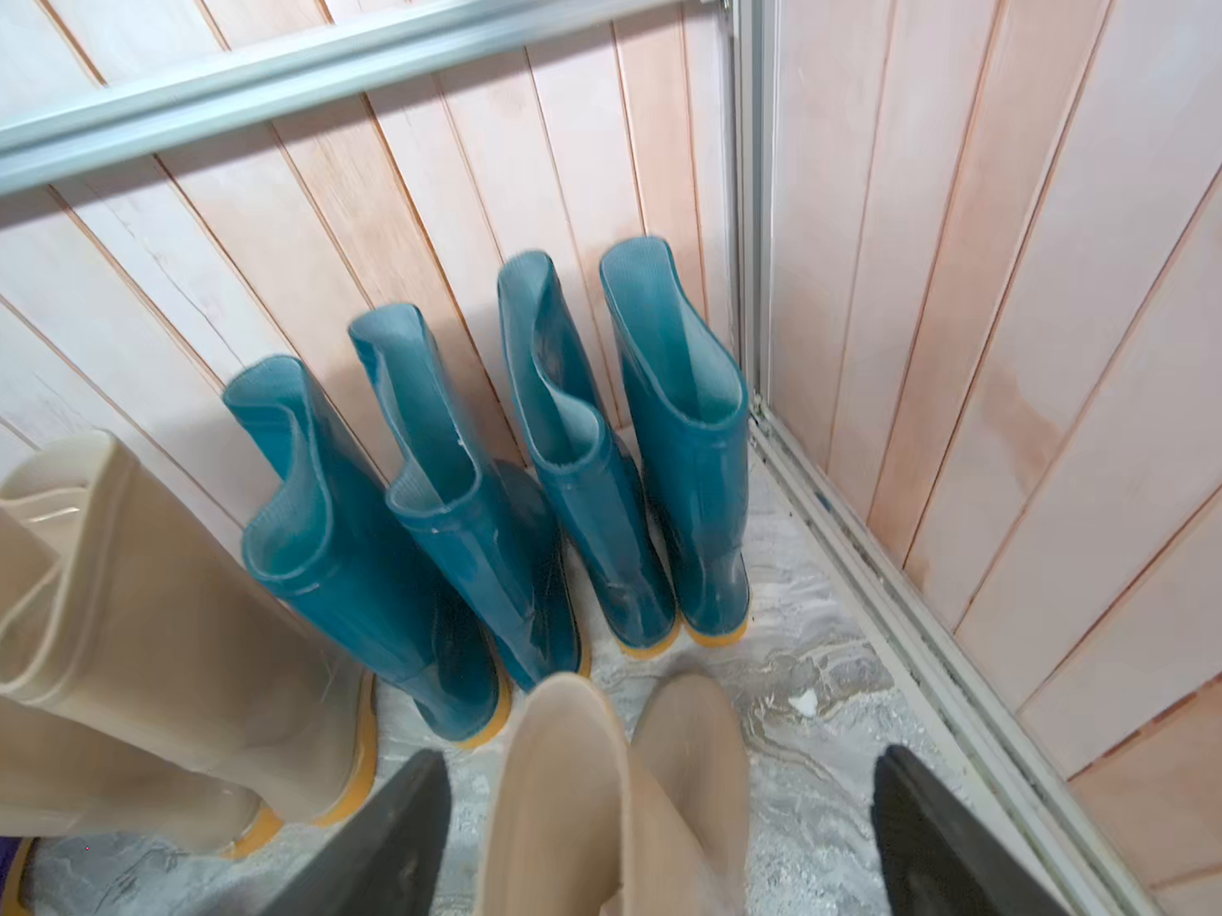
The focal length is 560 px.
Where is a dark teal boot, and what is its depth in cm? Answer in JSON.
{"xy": [693, 464], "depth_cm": 27.1}
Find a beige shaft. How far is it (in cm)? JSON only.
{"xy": [36, 772], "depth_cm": 27.6}
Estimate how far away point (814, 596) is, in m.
0.484
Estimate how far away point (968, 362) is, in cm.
36.6
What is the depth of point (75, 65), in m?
0.335
